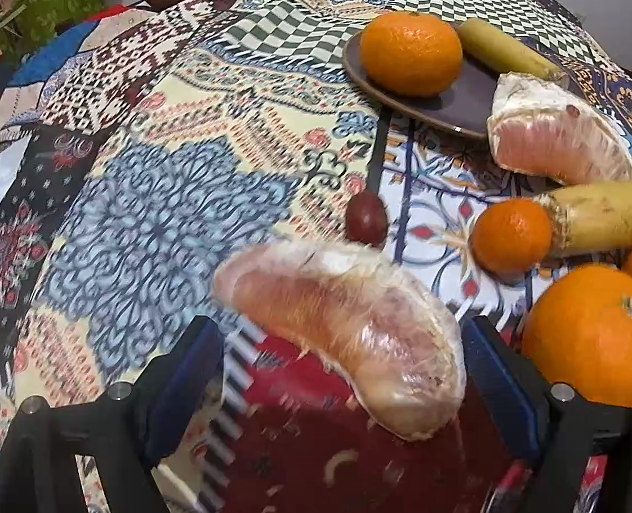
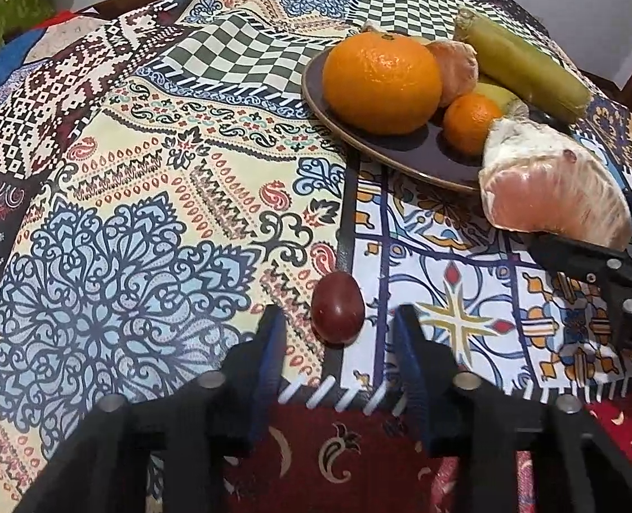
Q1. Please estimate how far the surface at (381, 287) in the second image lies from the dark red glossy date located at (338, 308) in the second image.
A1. It's about 2.6 centimetres.

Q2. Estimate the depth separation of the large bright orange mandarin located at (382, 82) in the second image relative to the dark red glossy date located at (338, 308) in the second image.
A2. It's 2.7 centimetres farther away.

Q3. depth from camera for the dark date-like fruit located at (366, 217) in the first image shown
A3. I'd estimate 14.1 centimetres.

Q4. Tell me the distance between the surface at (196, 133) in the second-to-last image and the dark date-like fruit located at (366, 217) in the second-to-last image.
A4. 11.1 centimetres or so.

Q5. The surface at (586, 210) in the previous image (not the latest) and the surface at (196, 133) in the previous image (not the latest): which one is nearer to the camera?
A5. Should be the surface at (586, 210) in the previous image (not the latest).

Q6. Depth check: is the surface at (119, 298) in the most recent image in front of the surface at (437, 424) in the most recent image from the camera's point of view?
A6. Nope.

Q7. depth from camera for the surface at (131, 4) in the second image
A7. 56.4 centimetres, roughly.

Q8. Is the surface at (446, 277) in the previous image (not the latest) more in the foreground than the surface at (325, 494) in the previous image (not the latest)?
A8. Nope.

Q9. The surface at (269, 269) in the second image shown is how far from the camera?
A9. Approximately 13.9 centimetres.

